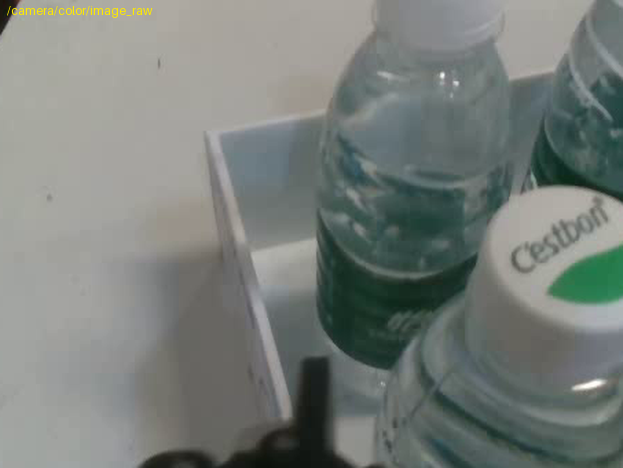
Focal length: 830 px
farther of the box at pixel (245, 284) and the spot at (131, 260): The spot at (131, 260)
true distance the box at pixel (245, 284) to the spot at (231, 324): 2.8 inches
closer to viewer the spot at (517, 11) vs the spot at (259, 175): The spot at (259, 175)
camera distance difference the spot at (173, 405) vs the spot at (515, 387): 6.8 inches
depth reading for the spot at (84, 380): 13.0 inches
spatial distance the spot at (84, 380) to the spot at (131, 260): 2.4 inches
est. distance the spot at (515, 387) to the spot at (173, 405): 7.8 inches
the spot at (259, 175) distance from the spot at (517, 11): 9.3 inches
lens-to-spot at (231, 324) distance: 13.7 inches
